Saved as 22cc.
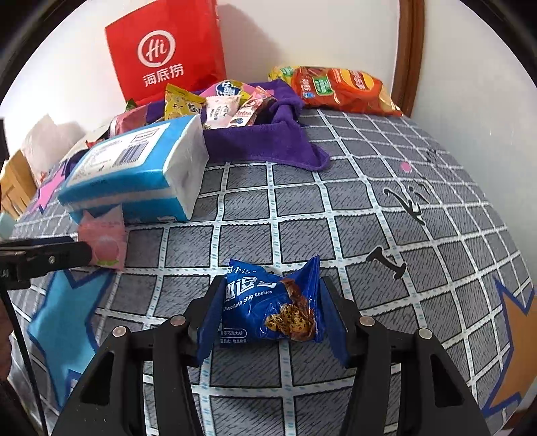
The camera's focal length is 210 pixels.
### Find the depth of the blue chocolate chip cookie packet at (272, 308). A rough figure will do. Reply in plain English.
The depth is 10 centimeters.

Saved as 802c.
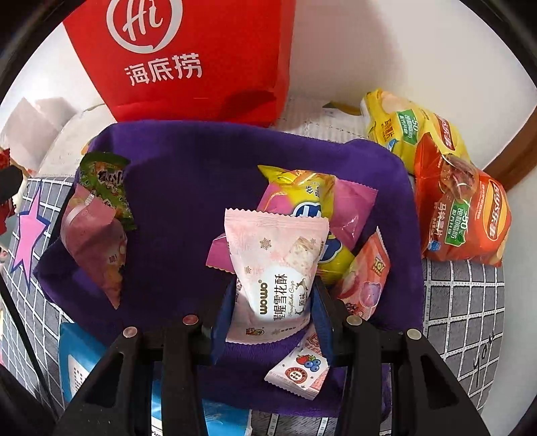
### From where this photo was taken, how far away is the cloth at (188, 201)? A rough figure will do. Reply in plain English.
17 centimeters.

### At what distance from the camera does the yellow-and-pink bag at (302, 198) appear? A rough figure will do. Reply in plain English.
It's 11 centimeters away.

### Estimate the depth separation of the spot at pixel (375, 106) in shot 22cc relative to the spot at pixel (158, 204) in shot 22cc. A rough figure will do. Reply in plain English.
Something like 14 centimeters.

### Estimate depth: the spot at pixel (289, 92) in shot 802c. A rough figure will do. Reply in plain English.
About 25 centimeters from the camera.

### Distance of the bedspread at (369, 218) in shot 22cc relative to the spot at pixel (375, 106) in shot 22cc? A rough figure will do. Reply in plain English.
Around 26 centimeters.

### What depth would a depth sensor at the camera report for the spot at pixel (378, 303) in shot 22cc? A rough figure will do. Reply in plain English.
About 11 centimeters from the camera.

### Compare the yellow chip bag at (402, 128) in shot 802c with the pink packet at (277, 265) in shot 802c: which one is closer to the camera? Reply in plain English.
The pink packet.

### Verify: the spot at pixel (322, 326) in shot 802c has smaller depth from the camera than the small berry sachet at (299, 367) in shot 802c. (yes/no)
yes

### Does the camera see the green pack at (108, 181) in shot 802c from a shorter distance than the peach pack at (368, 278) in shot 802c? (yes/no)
no

